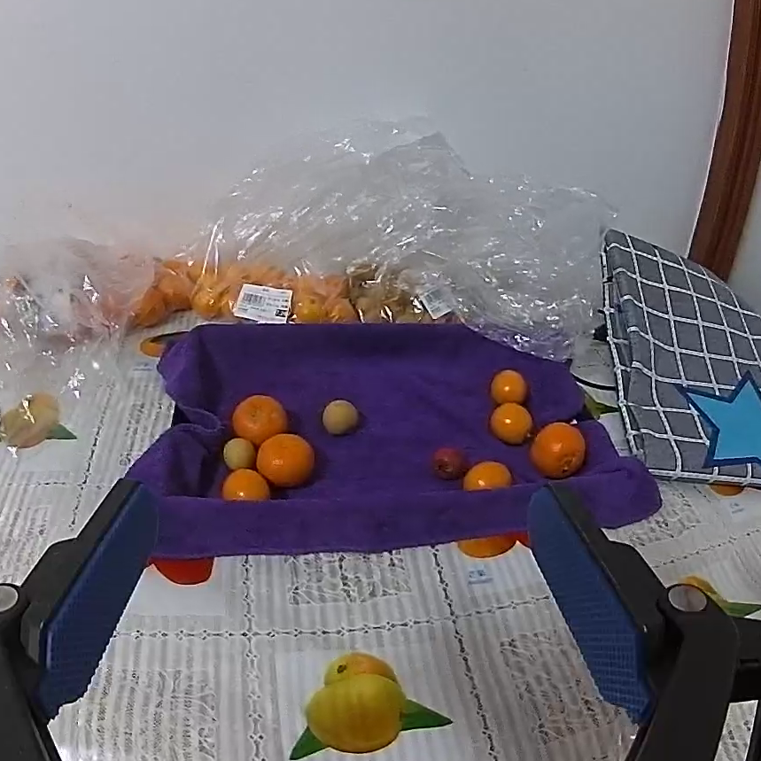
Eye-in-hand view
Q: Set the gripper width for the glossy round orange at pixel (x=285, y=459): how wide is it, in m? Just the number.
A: 0.039
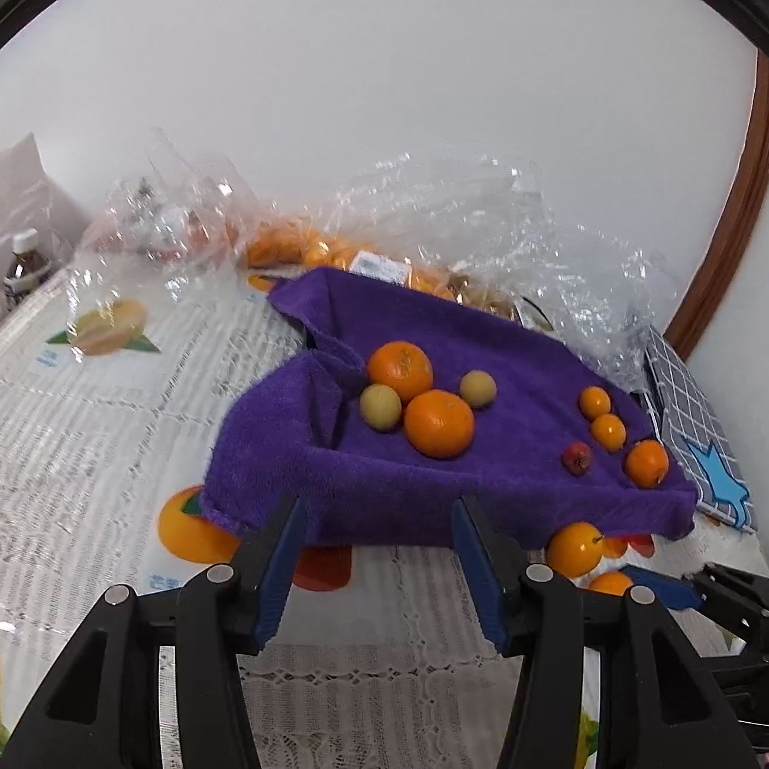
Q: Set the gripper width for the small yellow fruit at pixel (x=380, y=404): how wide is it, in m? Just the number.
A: 0.023
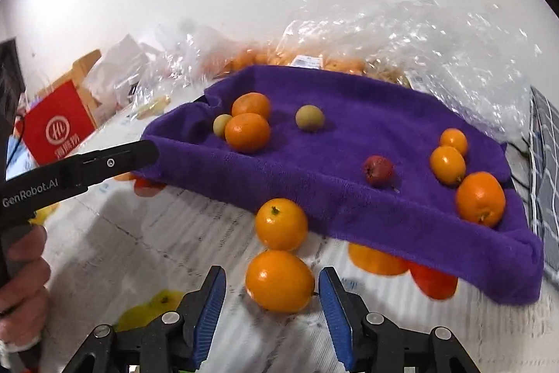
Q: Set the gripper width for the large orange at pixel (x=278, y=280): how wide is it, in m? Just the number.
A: 0.035
